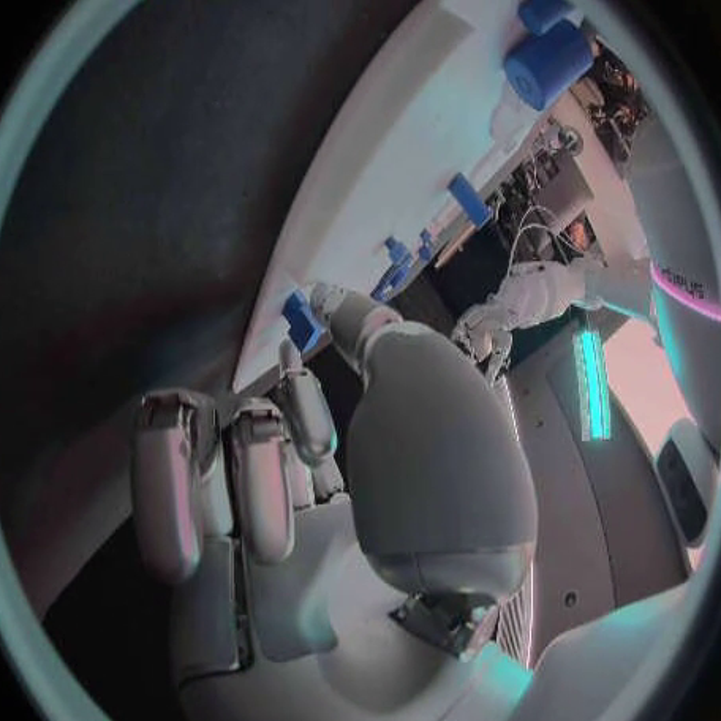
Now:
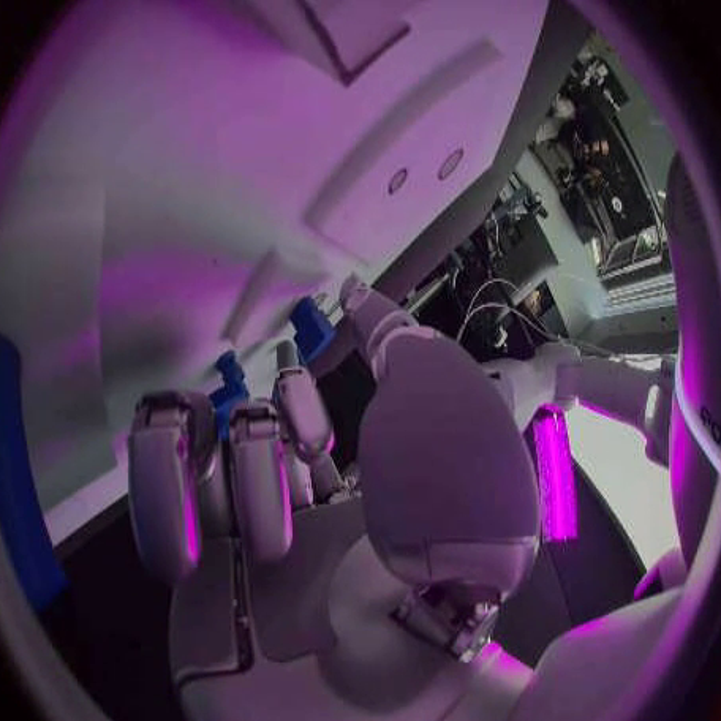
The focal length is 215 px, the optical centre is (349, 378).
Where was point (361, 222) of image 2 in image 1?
[481, 175]
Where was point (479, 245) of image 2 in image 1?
[519, 179]
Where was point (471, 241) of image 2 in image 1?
[511, 175]
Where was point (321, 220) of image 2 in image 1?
[475, 174]
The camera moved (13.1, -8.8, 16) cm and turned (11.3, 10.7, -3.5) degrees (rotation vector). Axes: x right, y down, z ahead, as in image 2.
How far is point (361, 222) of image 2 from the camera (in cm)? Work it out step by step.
Match in image 1: (481, 175)
Lens distortion: too large to triangulate
Depth ≈ 10.1 cm
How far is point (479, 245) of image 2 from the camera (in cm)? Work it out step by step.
Match in image 1: (519, 179)
Lens distortion: too large to triangulate
Depth ≈ 61.1 cm
